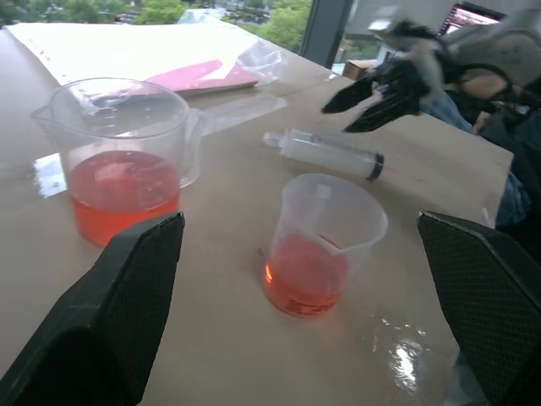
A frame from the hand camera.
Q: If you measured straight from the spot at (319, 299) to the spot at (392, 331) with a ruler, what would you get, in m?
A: Looks like 0.068 m.
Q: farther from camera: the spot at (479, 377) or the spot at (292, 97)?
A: The spot at (292, 97) lies farther out.
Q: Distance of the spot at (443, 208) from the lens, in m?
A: Somewhere near 0.408 m.
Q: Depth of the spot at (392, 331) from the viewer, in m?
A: The camera is 0.247 m from the spot at (392, 331).
